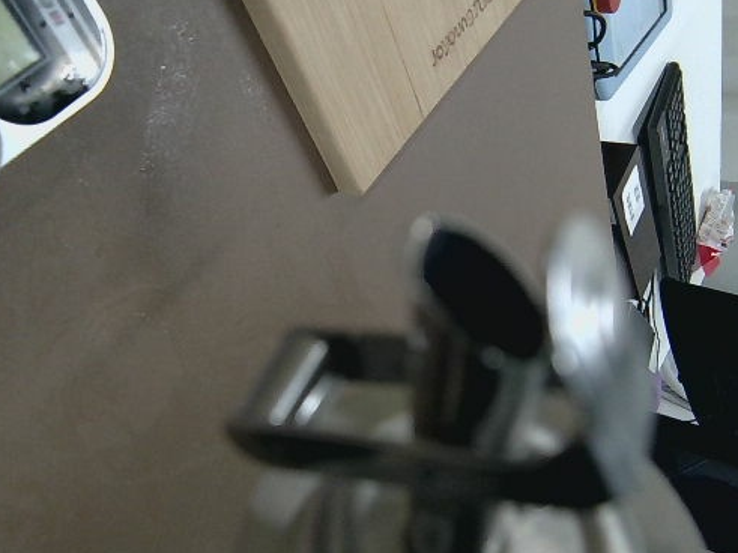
Work out how far the spot at pixel (227, 212) is from the spot at pixel (472, 344). In centimetres, please. Roughly is fine. Digits only.
18
Which is farther out, the spot at pixel (520, 238) or the spot at pixel (472, 344)?
spot at pixel (520, 238)
The spot at pixel (227, 212) is it farther from camera than the spot at pixel (472, 302)? Yes or no?
yes
How much distance separates the camera from the spot at pixel (185, 27) (centimetres)? Roughly is fine. Digits only.
28
Need the closer of the spot at pixel (665, 137) and the spot at pixel (522, 257) to the camera.
spot at pixel (522, 257)
